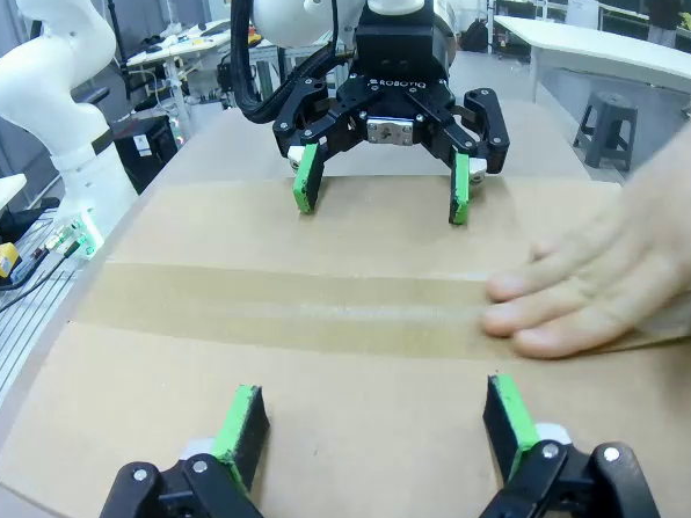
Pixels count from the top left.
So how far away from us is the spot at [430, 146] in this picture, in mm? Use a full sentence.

In camera coordinates, the spot at [430, 146] has a depth of 286 millimeters.

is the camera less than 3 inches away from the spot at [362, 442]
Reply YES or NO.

NO

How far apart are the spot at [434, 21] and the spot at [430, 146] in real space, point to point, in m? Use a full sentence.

As the crow flies, the spot at [434, 21] to the spot at [430, 146] is 0.090 meters.

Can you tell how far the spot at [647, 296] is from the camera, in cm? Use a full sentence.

In camera coordinates, the spot at [647, 296] has a depth of 15.0 centimeters.

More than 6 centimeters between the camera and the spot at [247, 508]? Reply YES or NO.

YES

